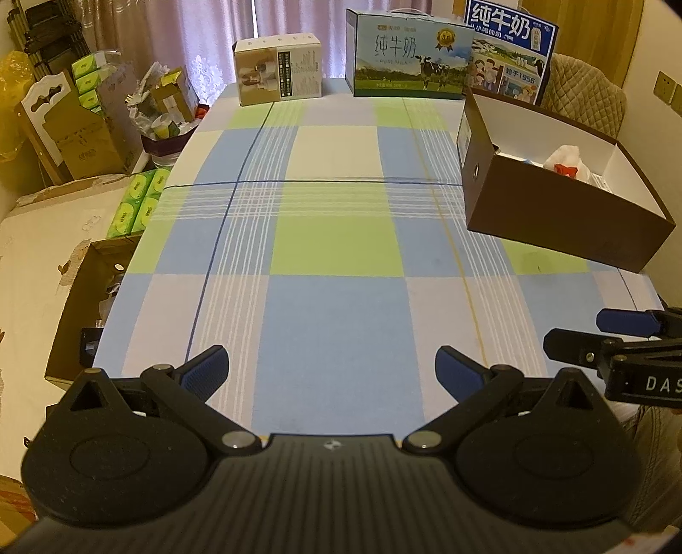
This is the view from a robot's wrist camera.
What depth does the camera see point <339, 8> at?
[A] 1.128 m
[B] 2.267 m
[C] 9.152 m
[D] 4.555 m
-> [A] 1.128 m
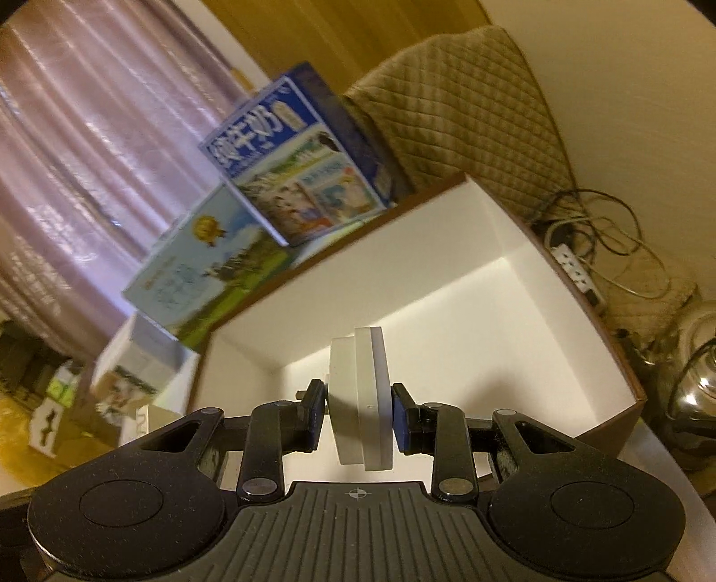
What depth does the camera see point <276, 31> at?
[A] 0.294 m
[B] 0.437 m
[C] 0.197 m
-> [B] 0.437 m
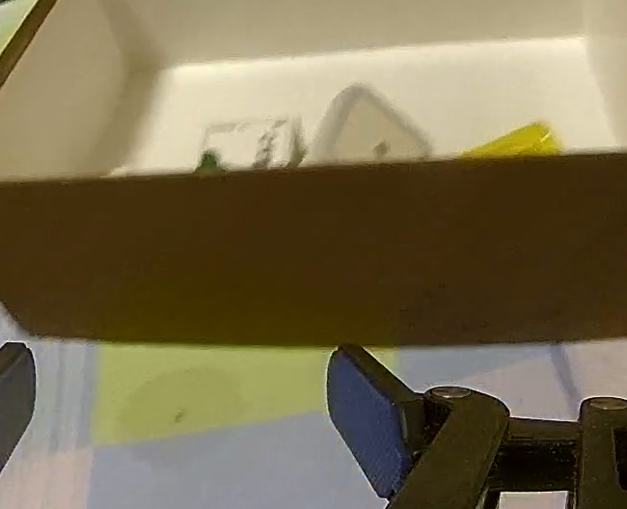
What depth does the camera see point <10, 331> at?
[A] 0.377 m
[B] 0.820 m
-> [A] 0.377 m
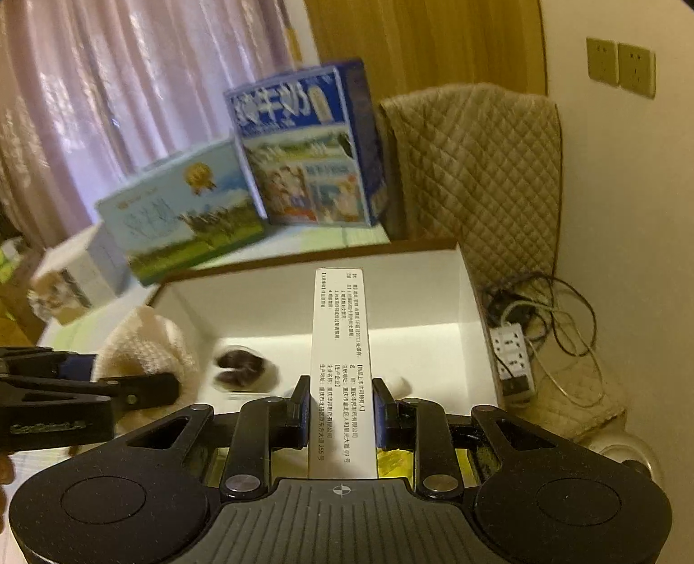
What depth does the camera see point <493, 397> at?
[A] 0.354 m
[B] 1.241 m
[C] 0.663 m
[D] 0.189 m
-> [D] 0.189 m
